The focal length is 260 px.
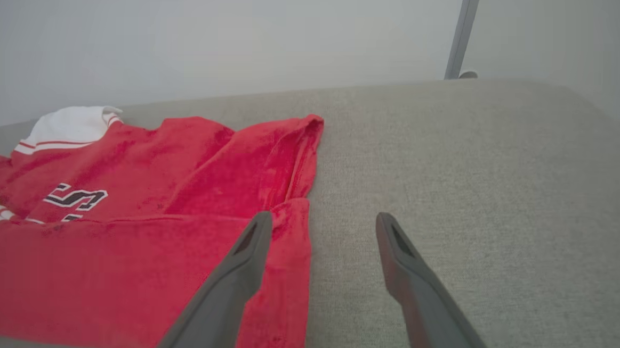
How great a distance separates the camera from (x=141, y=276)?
0.194 metres

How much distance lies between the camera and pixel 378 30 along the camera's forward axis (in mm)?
464

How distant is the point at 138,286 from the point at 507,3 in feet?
2.351

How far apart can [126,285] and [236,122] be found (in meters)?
0.203

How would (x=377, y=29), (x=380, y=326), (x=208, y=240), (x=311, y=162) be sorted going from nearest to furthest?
(x=380, y=326), (x=208, y=240), (x=311, y=162), (x=377, y=29)

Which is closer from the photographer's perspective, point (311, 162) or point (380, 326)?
point (380, 326)

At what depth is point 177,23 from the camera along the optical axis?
1.511 feet

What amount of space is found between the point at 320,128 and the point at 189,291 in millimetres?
187

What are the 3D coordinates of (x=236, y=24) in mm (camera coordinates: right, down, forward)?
(-127, -261, 461)

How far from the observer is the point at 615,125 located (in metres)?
0.271

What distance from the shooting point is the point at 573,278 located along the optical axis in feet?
0.544

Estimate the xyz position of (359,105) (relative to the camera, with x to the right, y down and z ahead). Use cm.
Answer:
(6.2, -8.6, 32.9)

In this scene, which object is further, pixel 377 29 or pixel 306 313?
pixel 377 29

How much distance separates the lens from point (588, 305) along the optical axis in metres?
0.154

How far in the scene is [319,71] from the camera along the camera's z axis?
1.701 ft

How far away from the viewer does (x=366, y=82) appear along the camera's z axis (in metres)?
0.531

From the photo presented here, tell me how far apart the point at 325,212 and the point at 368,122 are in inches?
5.21

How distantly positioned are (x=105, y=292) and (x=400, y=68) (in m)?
0.543

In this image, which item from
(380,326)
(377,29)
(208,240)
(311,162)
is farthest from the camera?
(377,29)

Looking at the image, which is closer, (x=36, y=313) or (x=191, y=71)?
(x=36, y=313)

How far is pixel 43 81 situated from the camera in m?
0.536

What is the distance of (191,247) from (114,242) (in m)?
0.065

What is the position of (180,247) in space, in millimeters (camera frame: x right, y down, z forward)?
(-98, 56, 203)
